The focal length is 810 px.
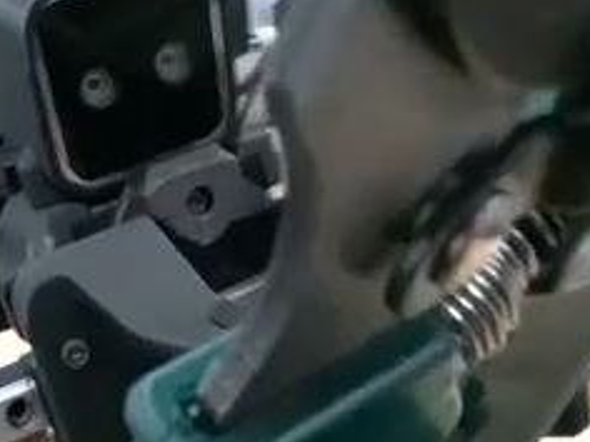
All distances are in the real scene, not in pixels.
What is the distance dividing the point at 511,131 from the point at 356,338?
0.02m

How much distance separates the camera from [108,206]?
18.2 cm

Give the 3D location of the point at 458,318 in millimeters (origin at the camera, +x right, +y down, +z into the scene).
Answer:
(13, 8, 69)

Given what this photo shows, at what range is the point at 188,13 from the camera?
0.593 feet

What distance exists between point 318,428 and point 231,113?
0.14 meters

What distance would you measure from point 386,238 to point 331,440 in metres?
0.02

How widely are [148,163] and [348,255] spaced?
12.7 centimetres

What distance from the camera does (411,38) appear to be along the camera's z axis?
2.19 inches

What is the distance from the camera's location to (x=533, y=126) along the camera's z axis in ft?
0.21

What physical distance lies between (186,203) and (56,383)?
2.19 inches

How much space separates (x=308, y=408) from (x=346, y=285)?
10 mm

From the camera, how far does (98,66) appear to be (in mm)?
172

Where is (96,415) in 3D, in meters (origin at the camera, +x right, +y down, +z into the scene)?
(-0.037, 0.036, 0.145)

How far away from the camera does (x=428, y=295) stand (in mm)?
68

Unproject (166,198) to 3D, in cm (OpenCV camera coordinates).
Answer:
(-2.9, -0.5, 18.0)

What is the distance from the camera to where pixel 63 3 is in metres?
0.16

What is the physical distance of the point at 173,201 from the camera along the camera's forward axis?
181 millimetres

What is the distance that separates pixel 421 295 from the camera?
68 millimetres
